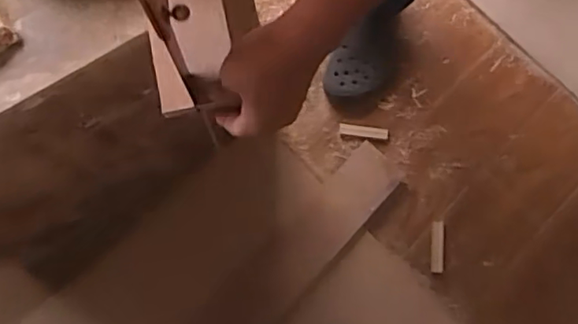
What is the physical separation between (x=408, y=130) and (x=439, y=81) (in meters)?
0.116

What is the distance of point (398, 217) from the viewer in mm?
1021

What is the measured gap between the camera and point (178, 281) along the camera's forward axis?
990mm

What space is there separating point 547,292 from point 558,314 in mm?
40

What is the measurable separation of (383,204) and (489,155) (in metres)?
0.223

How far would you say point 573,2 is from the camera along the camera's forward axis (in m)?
1.086

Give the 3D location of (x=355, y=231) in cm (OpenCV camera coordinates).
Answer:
(11.3, 11.6, 96.8)

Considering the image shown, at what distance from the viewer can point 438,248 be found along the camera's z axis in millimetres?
1003

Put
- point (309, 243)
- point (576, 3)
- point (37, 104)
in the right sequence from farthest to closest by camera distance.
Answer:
1. point (576, 3)
2. point (309, 243)
3. point (37, 104)

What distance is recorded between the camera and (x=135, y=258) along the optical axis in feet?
3.262

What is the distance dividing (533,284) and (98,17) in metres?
0.816

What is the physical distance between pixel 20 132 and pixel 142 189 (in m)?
0.388

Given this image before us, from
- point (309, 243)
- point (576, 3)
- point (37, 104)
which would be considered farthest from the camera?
point (576, 3)

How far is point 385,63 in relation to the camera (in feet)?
3.472

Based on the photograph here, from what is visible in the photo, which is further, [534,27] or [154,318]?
[534,27]

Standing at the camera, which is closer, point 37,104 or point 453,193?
point 37,104

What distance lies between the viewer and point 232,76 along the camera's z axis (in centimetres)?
48.9

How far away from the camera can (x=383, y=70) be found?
3.468 ft

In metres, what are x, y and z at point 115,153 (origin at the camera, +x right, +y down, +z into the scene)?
(-0.227, -0.012, 0.804)

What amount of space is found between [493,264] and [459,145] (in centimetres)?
22.1

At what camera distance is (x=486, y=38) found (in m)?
1.074

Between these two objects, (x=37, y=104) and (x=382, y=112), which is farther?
(x=382, y=112)

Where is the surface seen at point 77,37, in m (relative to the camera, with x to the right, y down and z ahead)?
(-0.202, -0.122, 0.584)
